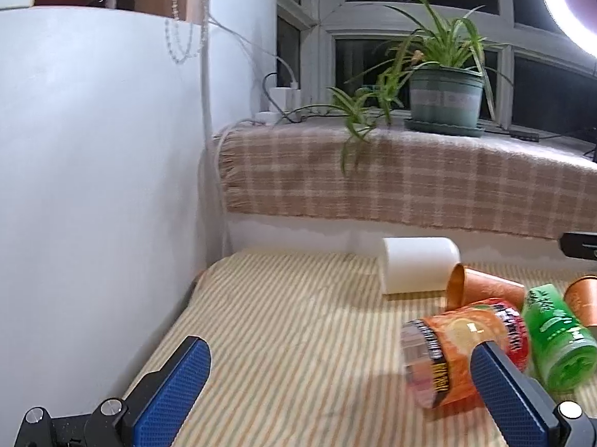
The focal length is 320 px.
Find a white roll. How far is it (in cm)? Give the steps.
Position in the image: (419, 267)
Opposite edges: (419, 237), (419, 296)
Apparent span = 296 − 237 = 59 px
Physical span ≈ 7.5 cm
Depth = focal length × physical span / apparent span = 320 × 7.5 / 59 = 40.7 cm
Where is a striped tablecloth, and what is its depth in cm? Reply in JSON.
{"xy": [285, 389], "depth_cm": 26.8}
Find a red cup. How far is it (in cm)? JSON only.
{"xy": [490, 289], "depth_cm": 31.6}
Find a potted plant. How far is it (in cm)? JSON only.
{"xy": [444, 93], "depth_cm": 45.6}
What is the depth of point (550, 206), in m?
0.41
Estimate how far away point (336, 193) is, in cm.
46.5
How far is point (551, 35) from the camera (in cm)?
78.6
